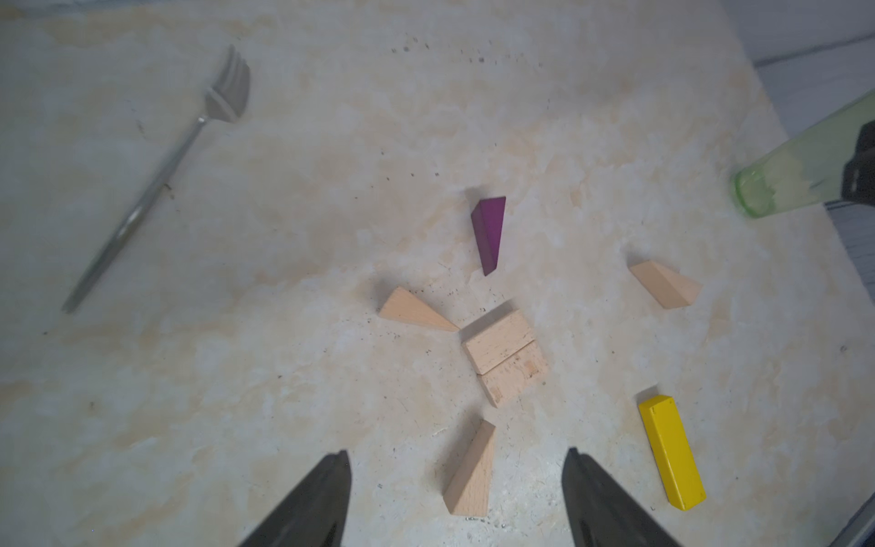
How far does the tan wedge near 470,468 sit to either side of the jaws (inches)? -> 0.8 in to the right
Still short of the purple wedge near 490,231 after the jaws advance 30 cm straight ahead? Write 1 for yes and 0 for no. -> 0
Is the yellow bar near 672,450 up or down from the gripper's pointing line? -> down
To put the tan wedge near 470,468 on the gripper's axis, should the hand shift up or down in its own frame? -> down
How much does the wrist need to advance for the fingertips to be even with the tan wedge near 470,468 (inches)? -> 3.3 in
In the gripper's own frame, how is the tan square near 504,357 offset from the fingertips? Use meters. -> 0.050 m to the right / 0.077 m down / 0.141 m forward
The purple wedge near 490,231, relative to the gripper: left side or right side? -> right
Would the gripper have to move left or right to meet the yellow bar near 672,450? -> right
